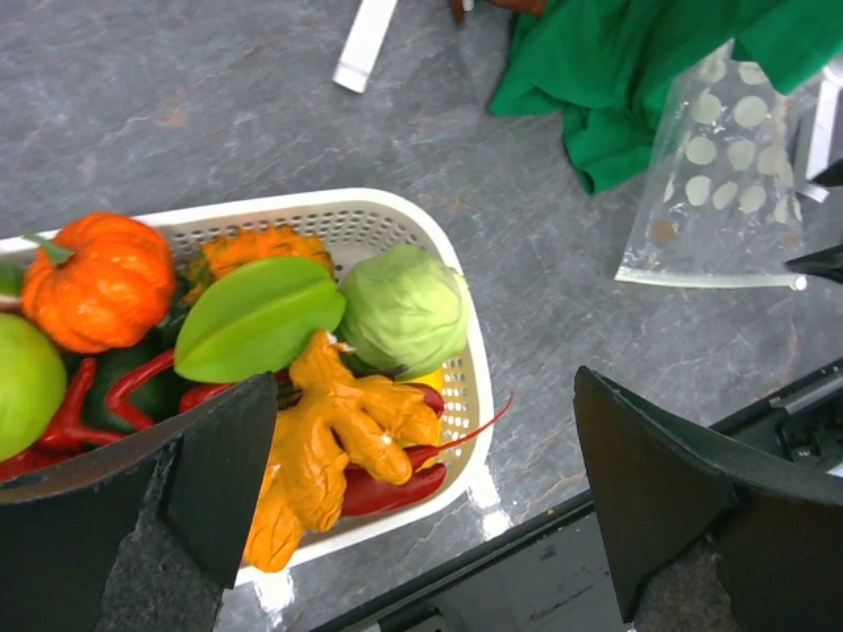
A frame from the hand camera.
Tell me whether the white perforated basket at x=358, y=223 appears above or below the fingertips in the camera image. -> Above
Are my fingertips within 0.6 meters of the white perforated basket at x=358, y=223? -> Yes
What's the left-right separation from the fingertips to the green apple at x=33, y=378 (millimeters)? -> Left by 201 millimeters
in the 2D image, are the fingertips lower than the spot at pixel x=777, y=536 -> No
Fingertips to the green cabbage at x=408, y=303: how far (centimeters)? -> 16.5 centimeters
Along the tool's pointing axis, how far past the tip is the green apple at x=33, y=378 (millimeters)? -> 63 millimeters
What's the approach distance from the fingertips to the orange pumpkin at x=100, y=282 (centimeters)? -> 10.7 centimeters
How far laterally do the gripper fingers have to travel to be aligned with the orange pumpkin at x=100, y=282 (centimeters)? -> Left by 17.2 centimeters
